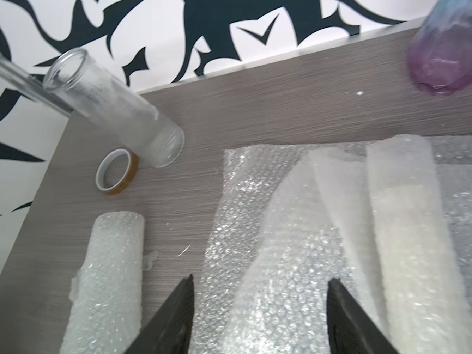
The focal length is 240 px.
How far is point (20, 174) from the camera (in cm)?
55.9
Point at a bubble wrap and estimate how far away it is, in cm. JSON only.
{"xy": [105, 317], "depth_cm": 28.6}
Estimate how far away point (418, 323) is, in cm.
19.3
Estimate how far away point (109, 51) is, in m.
0.517
